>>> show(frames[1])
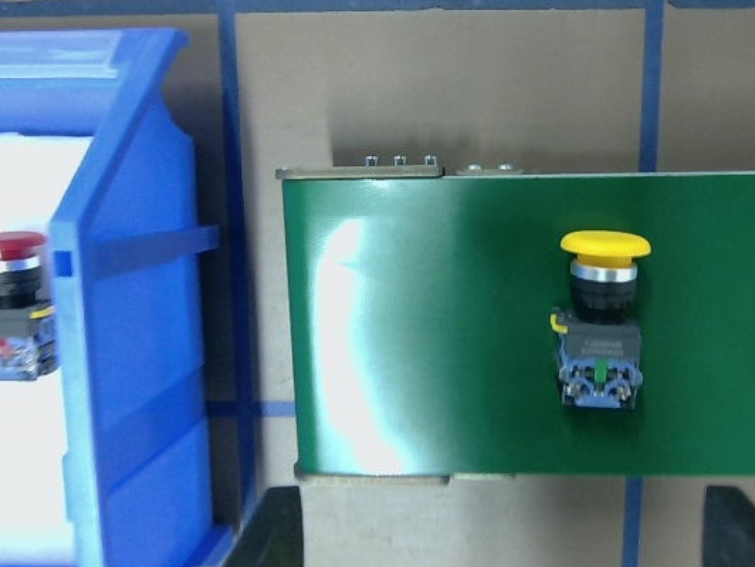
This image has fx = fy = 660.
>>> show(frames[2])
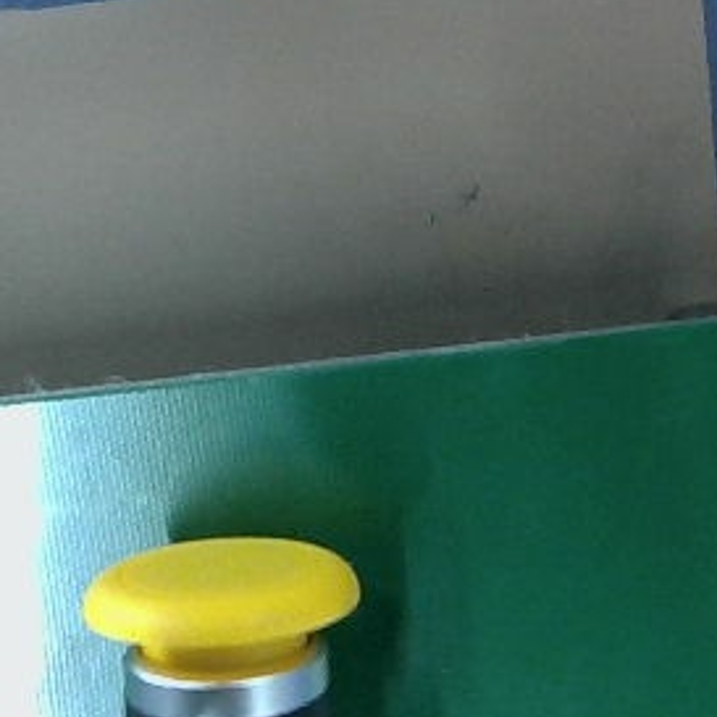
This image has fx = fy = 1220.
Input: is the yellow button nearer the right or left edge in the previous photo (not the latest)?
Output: Right
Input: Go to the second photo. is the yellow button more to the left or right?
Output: Left
